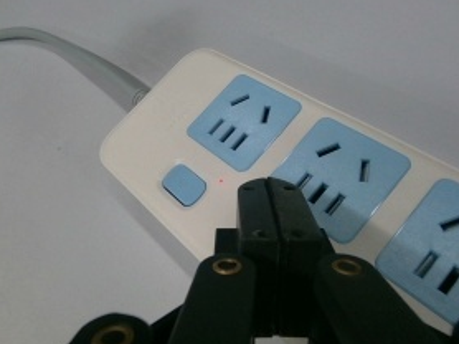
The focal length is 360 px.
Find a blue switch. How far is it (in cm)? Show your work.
Pixel: (184, 182)
Endpoints: (173, 197), (193, 173)
Apparent size = √((193 − 173)² + (197 − 173)²) = 31 px
Physical size ≈ 1.1 cm
Distance from the camera = focal length × physical size ÷ apparent size = 360 × 1.1 ÷ 31 = 12.8 cm
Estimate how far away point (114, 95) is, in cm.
21.0
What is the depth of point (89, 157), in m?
0.193
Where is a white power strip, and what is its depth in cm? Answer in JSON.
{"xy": [152, 123], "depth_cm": 15.0}
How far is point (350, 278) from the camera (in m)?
0.066
